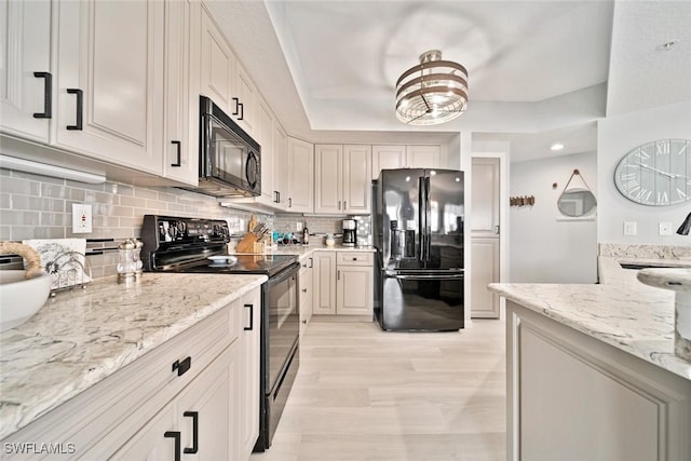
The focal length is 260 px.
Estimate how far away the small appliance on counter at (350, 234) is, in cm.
364.8
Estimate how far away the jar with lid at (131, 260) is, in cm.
111.5
